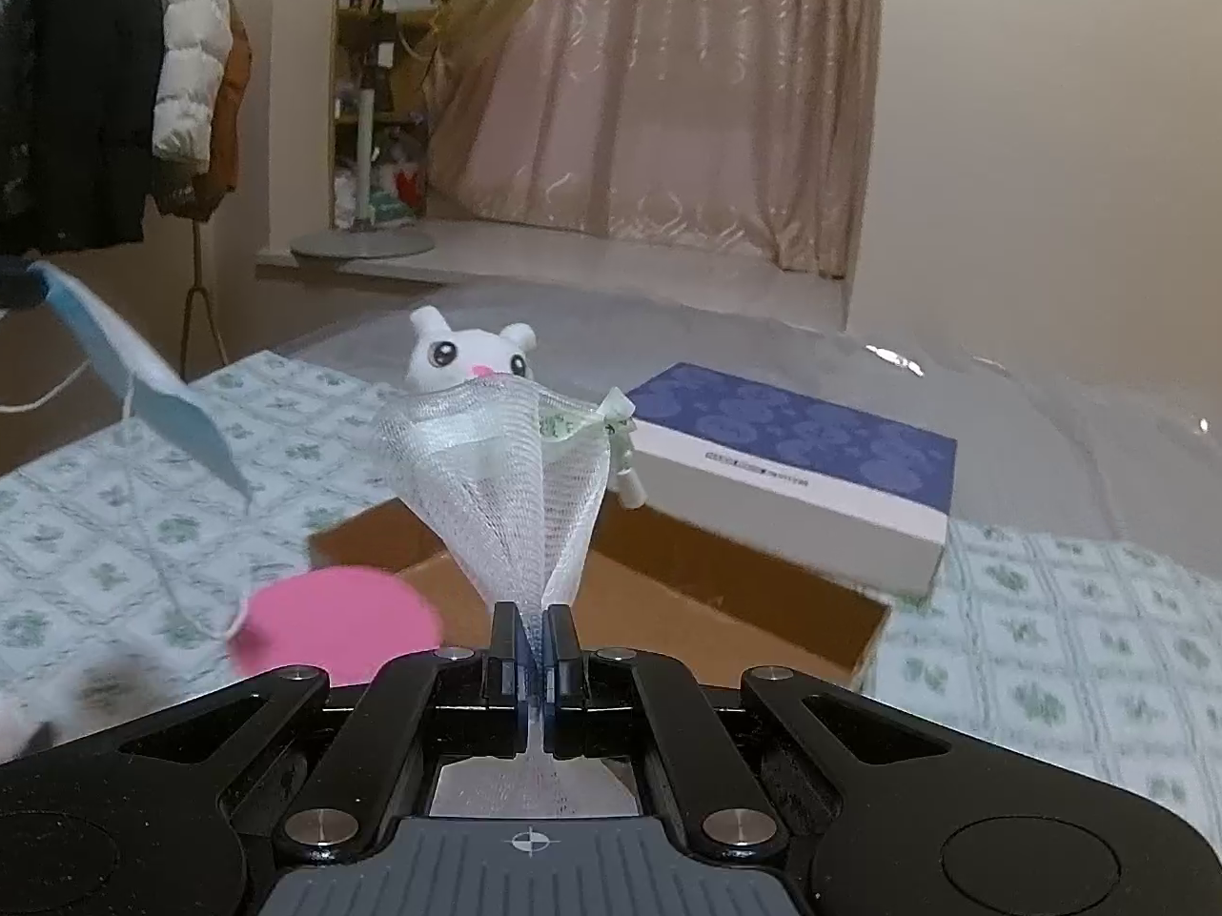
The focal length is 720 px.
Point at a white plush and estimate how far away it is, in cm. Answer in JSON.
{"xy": [448, 356], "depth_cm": 65.5}
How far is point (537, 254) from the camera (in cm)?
187.3
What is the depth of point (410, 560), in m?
0.550
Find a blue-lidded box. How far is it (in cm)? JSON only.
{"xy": [824, 485], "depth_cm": 58.0}
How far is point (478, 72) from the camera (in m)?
2.114
